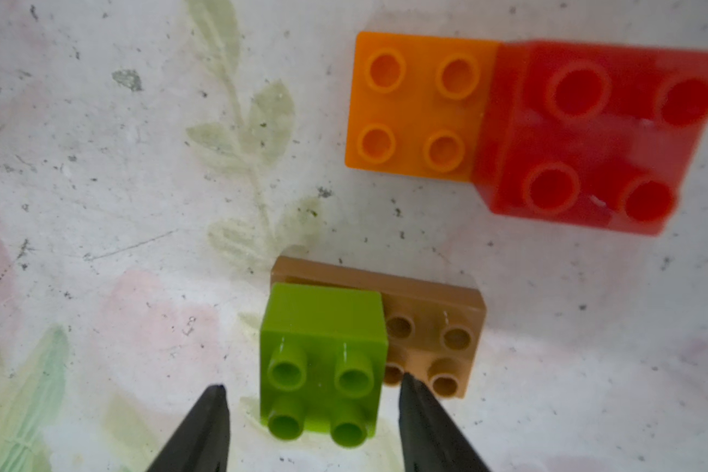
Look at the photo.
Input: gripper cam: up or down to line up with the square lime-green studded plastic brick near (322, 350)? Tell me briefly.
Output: Needs to go up.
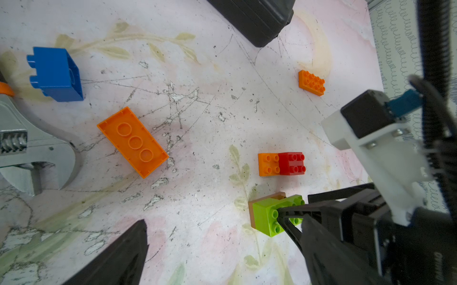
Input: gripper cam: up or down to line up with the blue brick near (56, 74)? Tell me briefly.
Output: Needs to go up.
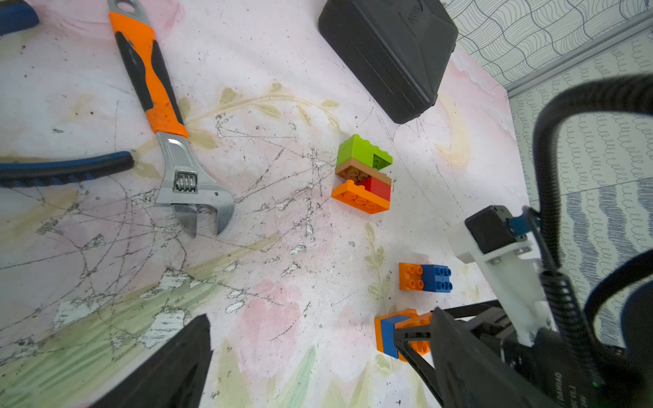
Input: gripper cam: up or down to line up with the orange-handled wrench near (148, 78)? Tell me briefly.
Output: Needs to go up.
